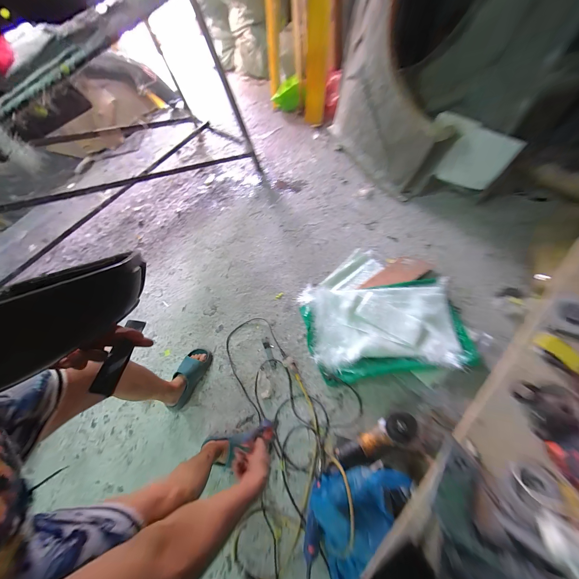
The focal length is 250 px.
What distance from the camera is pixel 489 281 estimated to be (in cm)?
101.1

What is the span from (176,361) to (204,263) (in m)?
0.502

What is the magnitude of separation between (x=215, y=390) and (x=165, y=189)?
4.286ft

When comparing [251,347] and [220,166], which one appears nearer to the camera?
[251,347]

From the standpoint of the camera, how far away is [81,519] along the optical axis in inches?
16.37

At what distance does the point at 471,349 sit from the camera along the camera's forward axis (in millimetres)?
913

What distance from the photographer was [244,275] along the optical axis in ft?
4.077

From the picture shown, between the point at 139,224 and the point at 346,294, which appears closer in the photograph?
the point at 346,294

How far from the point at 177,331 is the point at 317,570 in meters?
1.000

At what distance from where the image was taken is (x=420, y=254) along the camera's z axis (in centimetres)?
110.9

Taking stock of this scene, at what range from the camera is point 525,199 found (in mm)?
1157

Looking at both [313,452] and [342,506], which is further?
[313,452]

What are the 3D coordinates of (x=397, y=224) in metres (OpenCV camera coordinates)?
(0.537, -0.320, 1.217)

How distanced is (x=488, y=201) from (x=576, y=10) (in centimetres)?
64.8

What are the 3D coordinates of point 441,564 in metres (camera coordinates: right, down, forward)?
(0.257, 0.465, 0.415)

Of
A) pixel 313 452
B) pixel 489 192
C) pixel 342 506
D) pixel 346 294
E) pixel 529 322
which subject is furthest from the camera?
pixel 489 192

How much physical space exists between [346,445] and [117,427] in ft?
2.978

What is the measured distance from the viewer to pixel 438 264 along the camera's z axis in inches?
41.96

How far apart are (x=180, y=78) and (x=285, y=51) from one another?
73.0cm

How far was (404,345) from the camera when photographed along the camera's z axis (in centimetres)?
93.1

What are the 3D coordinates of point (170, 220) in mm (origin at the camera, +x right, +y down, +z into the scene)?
(-712, -413, 1468)

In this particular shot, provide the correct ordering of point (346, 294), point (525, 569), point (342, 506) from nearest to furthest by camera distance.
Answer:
point (525, 569)
point (342, 506)
point (346, 294)

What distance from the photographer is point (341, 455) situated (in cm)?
82.0
